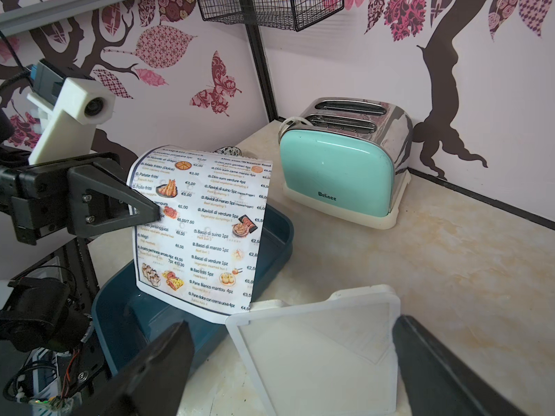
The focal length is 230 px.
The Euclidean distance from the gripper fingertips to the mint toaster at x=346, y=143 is 36.5 cm.
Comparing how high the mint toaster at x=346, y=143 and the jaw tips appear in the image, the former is higher.
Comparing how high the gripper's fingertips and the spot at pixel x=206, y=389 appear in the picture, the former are higher.
